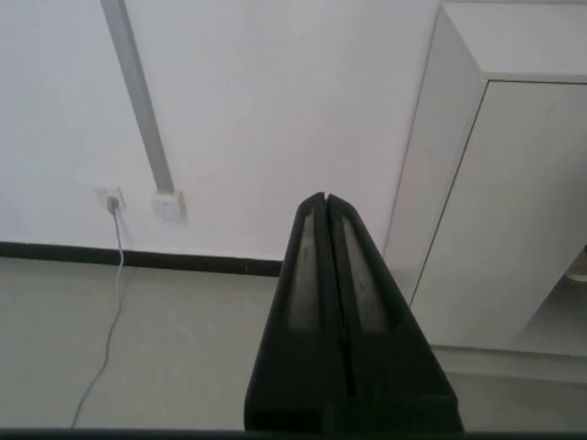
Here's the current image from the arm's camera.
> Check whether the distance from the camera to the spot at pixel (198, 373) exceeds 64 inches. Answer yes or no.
No
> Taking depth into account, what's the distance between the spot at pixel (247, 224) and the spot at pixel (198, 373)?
They're about 15.7 inches apart.
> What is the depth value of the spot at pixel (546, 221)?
Roughly 24.4 inches.
